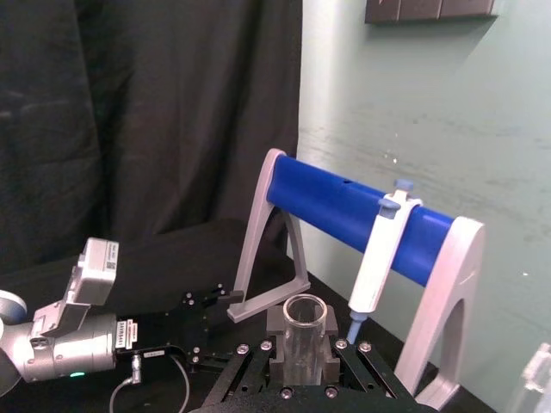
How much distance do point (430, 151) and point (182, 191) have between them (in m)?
0.570

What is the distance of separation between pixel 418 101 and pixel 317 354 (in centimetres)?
71.3

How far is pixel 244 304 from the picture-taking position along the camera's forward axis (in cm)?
58.2

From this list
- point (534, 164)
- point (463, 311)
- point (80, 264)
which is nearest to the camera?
point (80, 264)

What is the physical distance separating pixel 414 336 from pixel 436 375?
21.1cm

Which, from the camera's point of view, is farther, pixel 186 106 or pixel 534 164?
pixel 186 106

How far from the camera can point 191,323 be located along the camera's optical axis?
1.278 ft

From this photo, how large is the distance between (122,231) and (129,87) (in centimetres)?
33.8

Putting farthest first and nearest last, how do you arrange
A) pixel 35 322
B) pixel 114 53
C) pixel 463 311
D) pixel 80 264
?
pixel 114 53 > pixel 463 311 > pixel 35 322 > pixel 80 264

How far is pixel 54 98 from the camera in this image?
0.629 metres

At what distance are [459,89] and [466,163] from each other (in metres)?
0.143

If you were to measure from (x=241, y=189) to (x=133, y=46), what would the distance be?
410mm

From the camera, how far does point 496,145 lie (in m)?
0.622

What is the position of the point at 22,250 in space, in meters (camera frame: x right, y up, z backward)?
(-0.523, -0.091, -0.696)

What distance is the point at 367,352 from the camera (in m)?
0.131

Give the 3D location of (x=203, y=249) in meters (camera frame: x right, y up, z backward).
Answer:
(-0.161, -0.097, -0.766)

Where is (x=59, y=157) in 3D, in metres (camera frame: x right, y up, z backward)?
(-0.429, 0.100, -0.670)

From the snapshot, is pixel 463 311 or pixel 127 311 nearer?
pixel 463 311

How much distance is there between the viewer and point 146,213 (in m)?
0.818

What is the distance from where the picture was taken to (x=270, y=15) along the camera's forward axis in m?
0.762

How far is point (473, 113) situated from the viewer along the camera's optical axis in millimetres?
638

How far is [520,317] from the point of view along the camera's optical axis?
0.670 metres

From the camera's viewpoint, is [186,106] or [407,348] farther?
[186,106]
